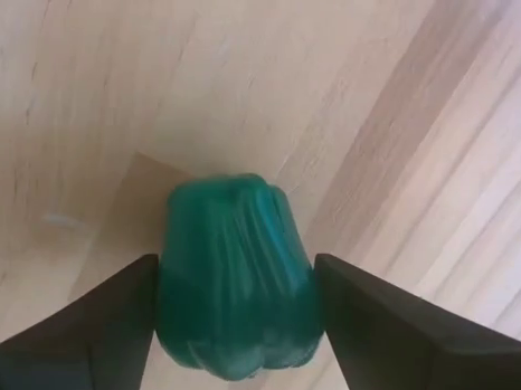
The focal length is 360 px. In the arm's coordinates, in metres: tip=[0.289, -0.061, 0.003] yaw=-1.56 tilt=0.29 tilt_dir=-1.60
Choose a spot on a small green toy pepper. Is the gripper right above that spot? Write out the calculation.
Small green toy pepper: at (240, 283)
Going straight down, the gripper lands at: (242, 264)
Error right in the image ≈ -0.008 m
Error up in the image ≈ 0.007 m, after correcting for the viewing angle (in raw pixels, the point is below the landing spot)
Image right, in the arm's axes = (cos(yaw), sin(yaw)) = (cos(-1.56), sin(-1.56)) = (0.011, -1.000)
Image up, in the arm's axes = (-sin(yaw), cos(yaw)) = (1.000, 0.011)
Move = error right · image right + error up · image up = -0.008 · (0.011, -1.000) + 0.007 · (1.000, 0.011) = (0.007, 0.008) m
Goal = tip + move = (0.289, -0.061) + (0.007, 0.008) = (0.296, -0.053) m
Length of the move = √(0.007² + 0.008²) = 0.011 m
Lined up (within 0.02 m)? 0.011 < 0.02, so yes
